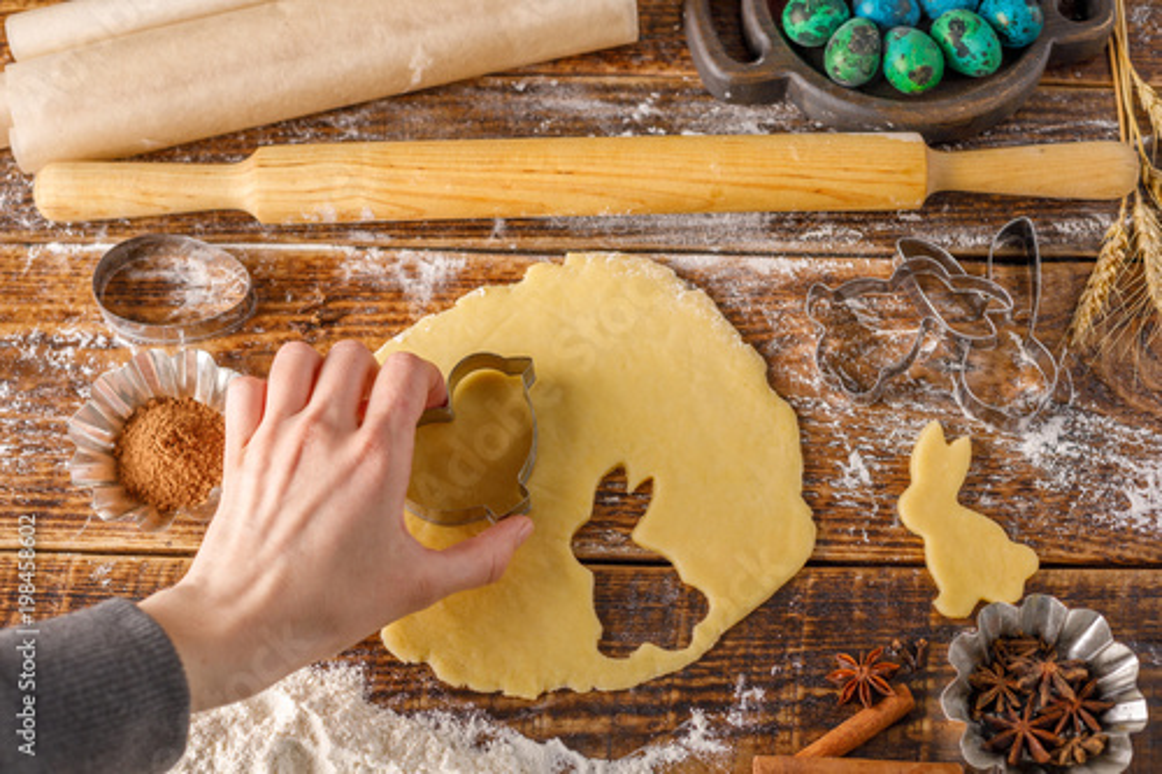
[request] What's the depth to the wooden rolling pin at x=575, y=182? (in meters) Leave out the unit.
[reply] 0.677
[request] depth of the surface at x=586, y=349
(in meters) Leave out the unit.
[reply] 0.661
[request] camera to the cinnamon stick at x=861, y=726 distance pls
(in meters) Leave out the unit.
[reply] 0.603
